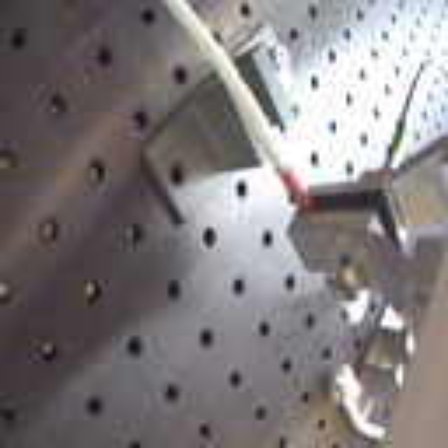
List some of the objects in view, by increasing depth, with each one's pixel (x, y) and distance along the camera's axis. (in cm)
1. metal bracket: [208, 138], 15.8 cm
2. metal bracket: [379, 376], 22.8 cm

